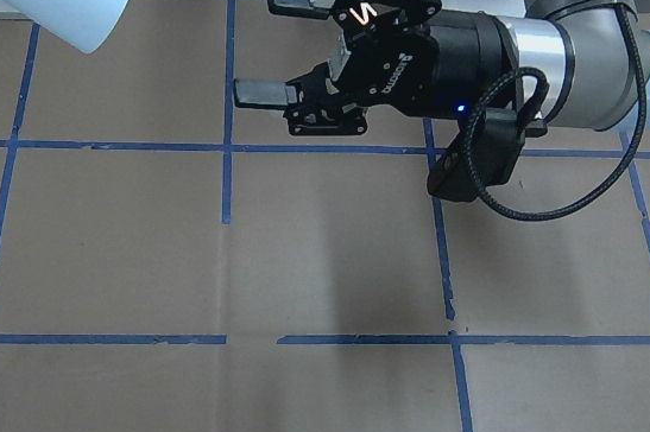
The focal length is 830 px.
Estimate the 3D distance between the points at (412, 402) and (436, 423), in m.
0.030
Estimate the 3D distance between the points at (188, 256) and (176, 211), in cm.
5.9
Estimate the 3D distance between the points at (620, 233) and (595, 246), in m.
0.036
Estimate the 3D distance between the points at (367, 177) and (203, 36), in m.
0.286
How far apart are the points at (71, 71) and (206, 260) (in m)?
0.311
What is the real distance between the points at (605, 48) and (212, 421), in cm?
49.2
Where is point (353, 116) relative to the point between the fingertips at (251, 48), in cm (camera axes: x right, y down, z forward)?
7.2, 3.6, 7.2
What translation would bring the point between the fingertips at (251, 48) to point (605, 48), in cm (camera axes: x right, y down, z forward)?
24.8, -0.9, 4.2
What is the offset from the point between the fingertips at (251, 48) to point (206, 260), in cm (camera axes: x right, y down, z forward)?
-6.6, 15.8, 35.6
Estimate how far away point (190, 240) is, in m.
0.908
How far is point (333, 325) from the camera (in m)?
0.866
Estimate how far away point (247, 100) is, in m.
0.576
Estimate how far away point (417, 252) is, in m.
0.915
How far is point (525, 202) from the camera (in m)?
0.950
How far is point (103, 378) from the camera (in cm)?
82.8
